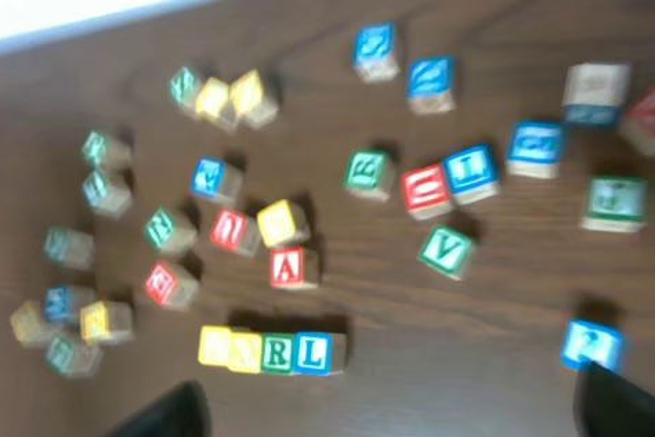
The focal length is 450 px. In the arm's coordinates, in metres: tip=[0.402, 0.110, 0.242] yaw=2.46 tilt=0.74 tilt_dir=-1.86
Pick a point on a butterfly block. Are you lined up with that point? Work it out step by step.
Butterfly block: at (430, 82)
Where the gripper would land if it went straight down: (495, 375)
Gap right in the image ~ -0.032 m
Gap up in the image ~ 0.220 m
Image right, in the arm's axes = (cos(yaw), sin(yaw)) = (cos(2.46), sin(2.46)) = (-0.777, 0.630)
Image up, in the arm's axes = (-sin(yaw), cos(yaw)) = (-0.630, -0.777)
Move = gap right * image right + gap up * image up = -0.032 * (-0.777, 0.630) + 0.220 * (-0.630, -0.777) = (-0.114, -0.191) m
Goal = tip + move = (0.402, 0.110) + (-0.114, -0.191) = (0.288, -0.081) m
Distance to move = sqrt((-0.114)**2 + (-0.191)**2) = 0.222 m
Lined up (within 0.02 m)? 0.222 >= 0.02, so no
